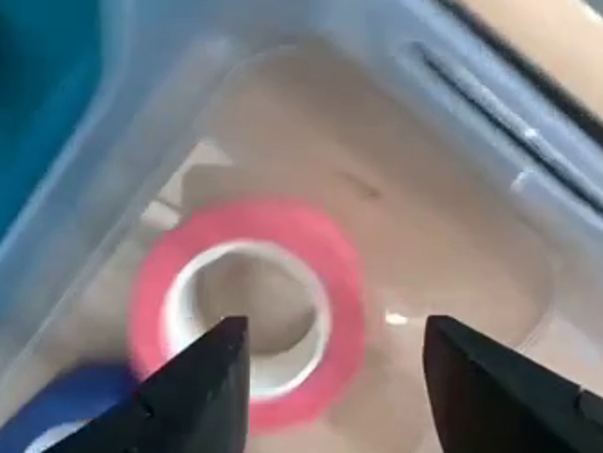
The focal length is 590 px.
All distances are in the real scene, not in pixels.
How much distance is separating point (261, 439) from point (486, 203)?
10.3 cm

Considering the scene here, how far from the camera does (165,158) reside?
6.80 inches

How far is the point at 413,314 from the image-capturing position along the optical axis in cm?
17.9

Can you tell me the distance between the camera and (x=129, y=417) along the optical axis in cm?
6.6

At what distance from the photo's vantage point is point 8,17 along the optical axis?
6.51 inches

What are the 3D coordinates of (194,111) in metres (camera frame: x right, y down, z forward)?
(-0.031, -0.033, 0.170)

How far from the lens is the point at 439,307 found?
0.585 feet

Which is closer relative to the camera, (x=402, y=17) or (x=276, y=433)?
(x=402, y=17)

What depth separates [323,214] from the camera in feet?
0.57

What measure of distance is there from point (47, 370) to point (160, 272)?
7.1 cm

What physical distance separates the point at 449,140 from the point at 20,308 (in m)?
0.14

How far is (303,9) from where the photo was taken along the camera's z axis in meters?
0.16

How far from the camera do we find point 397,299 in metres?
0.18

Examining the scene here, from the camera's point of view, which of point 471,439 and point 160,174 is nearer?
point 471,439

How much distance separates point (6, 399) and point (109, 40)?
121 mm

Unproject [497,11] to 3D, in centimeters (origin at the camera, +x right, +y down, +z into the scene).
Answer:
(5.1, -5.6, 15.5)

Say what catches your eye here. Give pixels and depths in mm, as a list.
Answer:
- pink tape roll (326,249): 147 mm

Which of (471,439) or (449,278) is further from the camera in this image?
(449,278)
